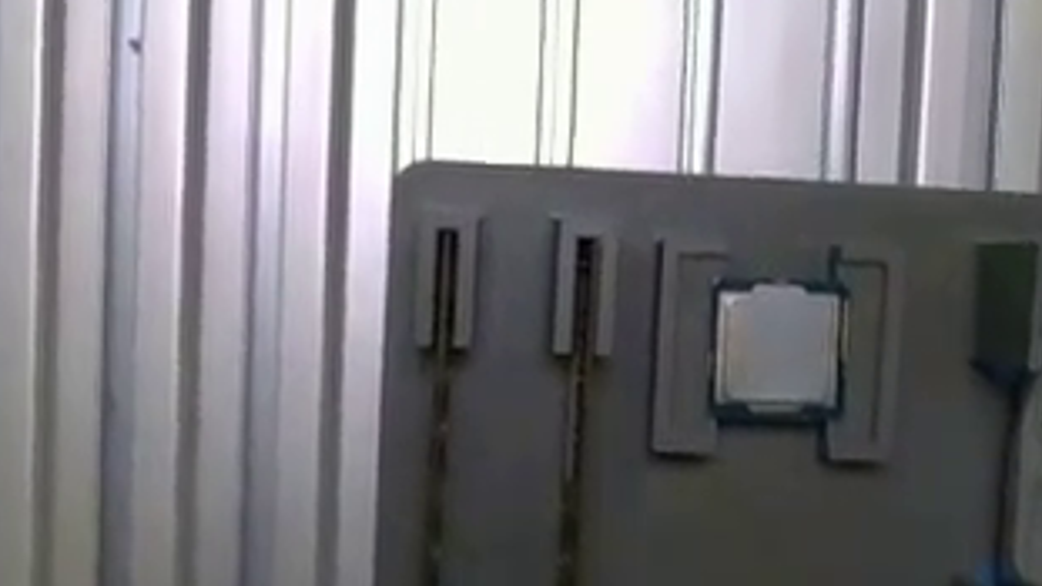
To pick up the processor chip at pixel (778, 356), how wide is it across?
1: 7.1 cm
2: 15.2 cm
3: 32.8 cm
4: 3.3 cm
4
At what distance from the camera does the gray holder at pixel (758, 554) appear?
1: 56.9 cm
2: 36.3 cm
2
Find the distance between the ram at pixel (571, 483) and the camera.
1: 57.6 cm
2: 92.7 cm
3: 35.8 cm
3
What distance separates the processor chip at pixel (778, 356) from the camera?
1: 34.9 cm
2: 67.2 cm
1
